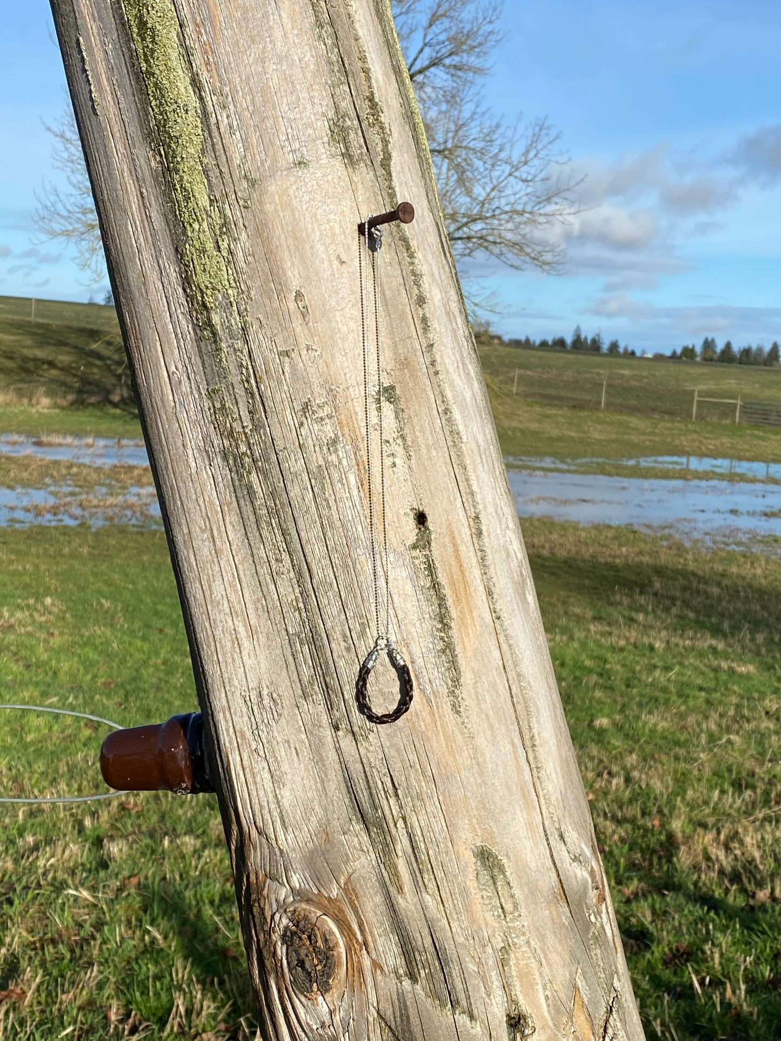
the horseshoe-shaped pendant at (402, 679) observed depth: 636 mm.
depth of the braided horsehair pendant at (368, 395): 639 mm.
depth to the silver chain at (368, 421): 637 mm.
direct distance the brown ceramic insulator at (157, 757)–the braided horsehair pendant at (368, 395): 238 mm.
